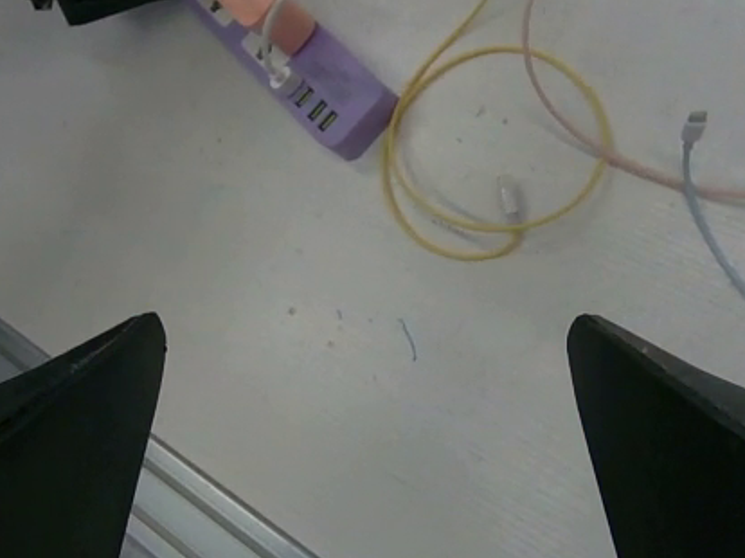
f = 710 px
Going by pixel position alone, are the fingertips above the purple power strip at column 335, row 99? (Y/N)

N.

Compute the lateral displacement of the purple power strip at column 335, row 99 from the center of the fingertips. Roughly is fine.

2 centimeters to the left.

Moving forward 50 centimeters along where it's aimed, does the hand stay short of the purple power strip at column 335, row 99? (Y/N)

N.

